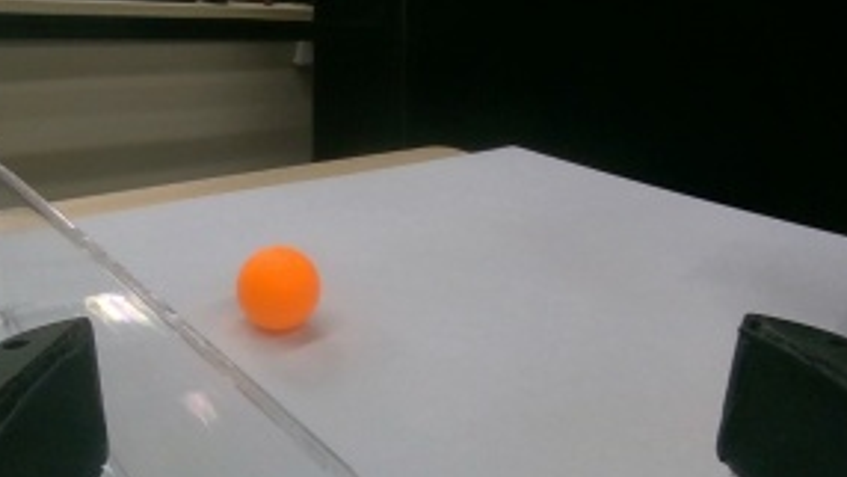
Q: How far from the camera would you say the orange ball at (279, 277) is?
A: 29 cm
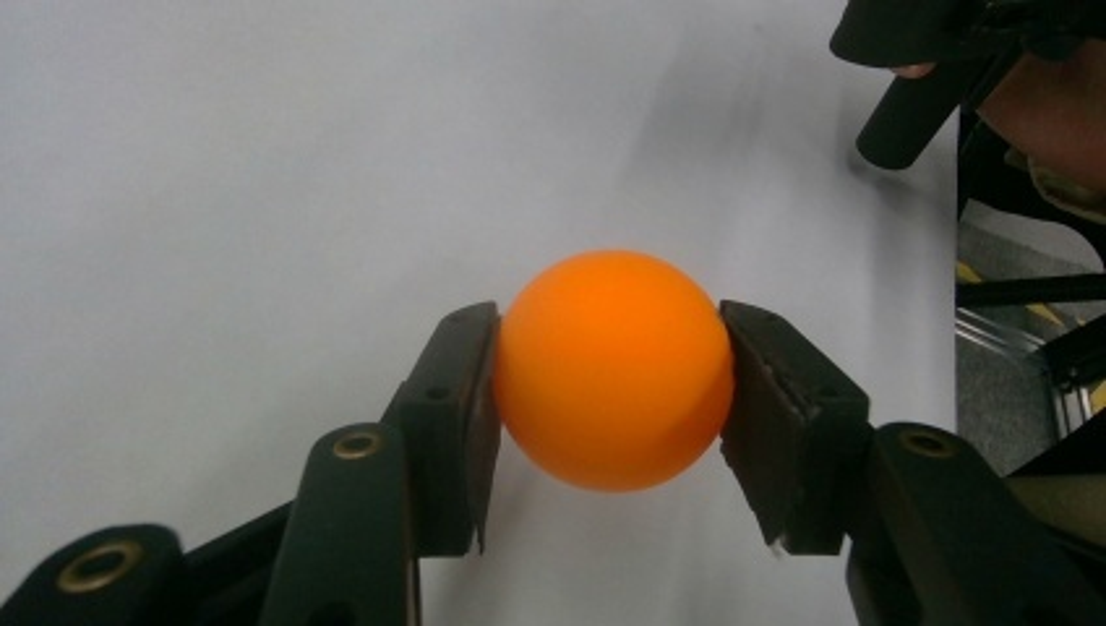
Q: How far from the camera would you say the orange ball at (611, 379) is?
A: 7 cm
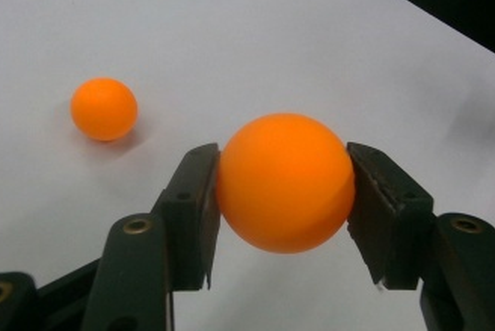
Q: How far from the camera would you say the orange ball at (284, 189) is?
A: 7 cm
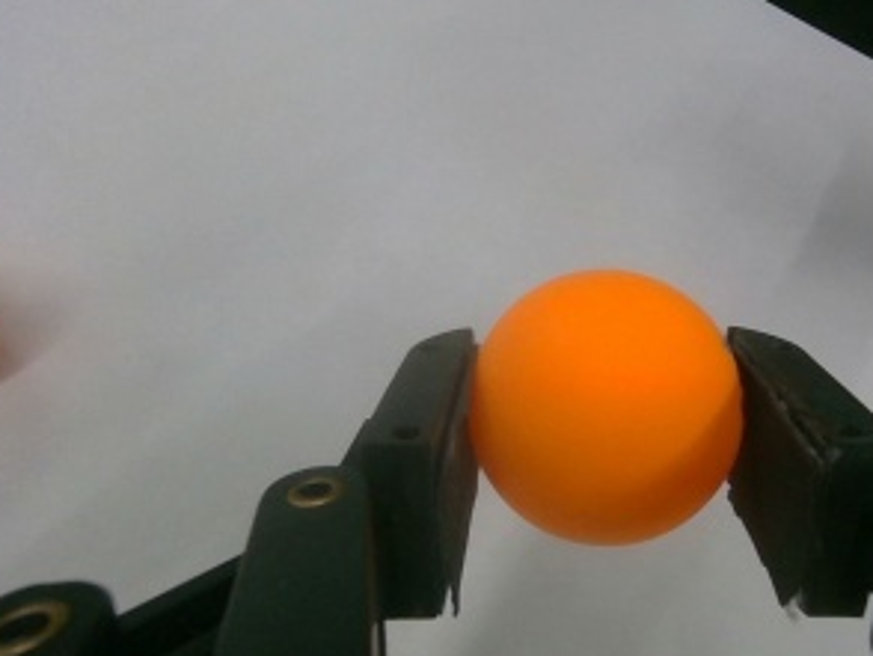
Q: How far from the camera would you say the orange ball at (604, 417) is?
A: 7 cm
